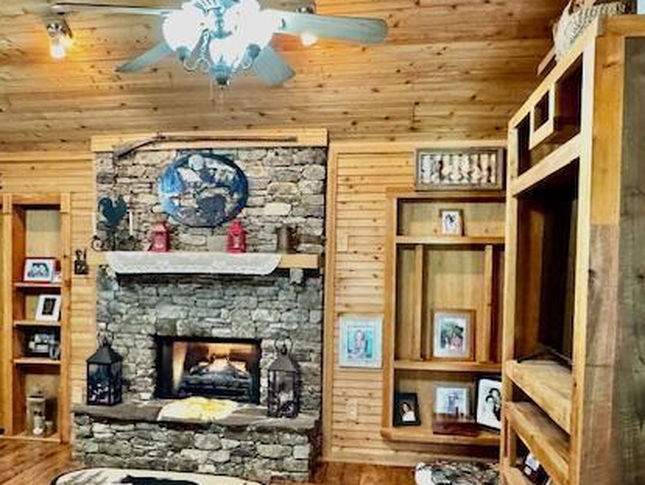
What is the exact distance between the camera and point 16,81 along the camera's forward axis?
4314 millimetres

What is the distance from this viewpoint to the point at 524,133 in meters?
2.83

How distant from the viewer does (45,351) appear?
515 cm

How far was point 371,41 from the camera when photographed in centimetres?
268

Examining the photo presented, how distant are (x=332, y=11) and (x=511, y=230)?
1791mm

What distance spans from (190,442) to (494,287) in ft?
8.86

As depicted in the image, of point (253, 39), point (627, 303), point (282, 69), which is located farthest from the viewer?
point (282, 69)

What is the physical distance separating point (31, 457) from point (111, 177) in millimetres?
2499

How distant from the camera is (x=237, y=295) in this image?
4.73m

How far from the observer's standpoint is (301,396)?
462 cm

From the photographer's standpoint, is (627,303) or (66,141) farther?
(66,141)

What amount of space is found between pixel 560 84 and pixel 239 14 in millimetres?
1270

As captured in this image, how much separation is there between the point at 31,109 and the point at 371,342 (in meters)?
3.43

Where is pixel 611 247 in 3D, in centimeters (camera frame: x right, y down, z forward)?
(79, 2, 164)

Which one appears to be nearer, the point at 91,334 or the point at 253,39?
the point at 253,39

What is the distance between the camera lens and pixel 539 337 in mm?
2737

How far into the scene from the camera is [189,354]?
4.84m

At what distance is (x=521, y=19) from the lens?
3.72 m

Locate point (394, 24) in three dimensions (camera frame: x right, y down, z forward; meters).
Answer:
(0.44, -1.36, 3.75)

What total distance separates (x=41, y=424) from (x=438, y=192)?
4127 millimetres

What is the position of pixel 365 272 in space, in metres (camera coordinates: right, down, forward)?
(0.35, 0.25, 4.75)

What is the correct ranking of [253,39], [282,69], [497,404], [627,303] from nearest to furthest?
[627,303] → [253,39] → [282,69] → [497,404]
